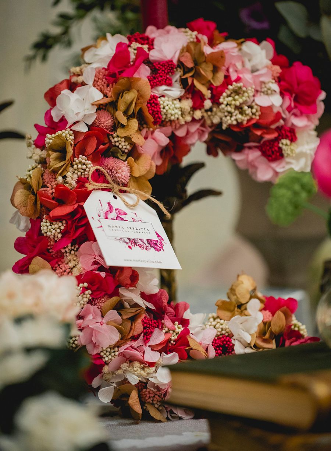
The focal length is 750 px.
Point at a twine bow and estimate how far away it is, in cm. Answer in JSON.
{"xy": [123, 188], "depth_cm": 53.3}
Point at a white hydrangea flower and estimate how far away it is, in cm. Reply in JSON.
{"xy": [78, 103], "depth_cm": 53.7}
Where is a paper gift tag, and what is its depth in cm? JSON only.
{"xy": [128, 232], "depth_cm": 51.1}
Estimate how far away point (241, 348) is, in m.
0.55
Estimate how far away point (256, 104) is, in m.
0.60
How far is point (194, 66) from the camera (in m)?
0.59
